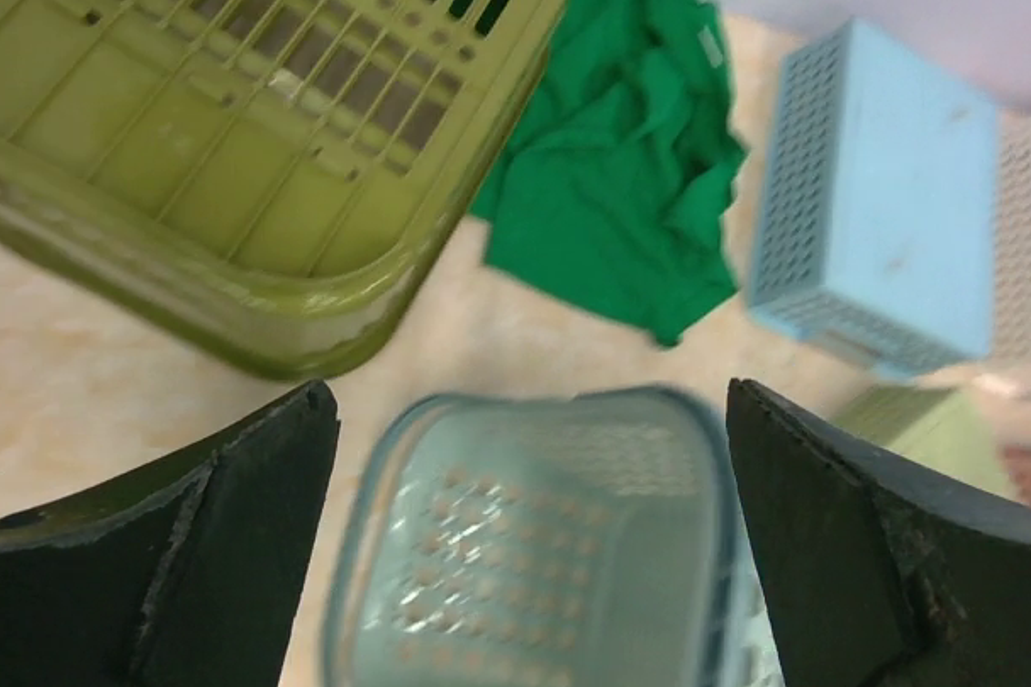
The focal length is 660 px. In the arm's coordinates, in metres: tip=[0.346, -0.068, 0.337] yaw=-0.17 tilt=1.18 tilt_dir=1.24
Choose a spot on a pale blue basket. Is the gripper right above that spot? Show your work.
Pale blue basket: at (545, 558)
Spot straight below the gripper: (362, 466)
Offset right in the image ~ 0.132 m
Offset up in the image ~ -0.062 m
Image right, in the arm's axes = (cos(yaw), sin(yaw)) = (cos(-0.17), sin(-0.17)) = (0.986, -0.169)
Image up, in the arm's axes = (-sin(yaw), cos(yaw)) = (0.169, 0.986)
Move = offset right * image right + offset up * image up = 0.132 * (0.986, -0.169) + (-0.062) * (0.169, 0.986) = (0.120, -0.083) m
New position = tip + move = (0.346, -0.068) + (0.120, -0.083) = (0.466, -0.151) m
Distance to move = sqrt(0.120**2 + (-0.083)**2) = 0.146 m
Lined up (within 0.02 m)? 0.146 >= 0.02, so no
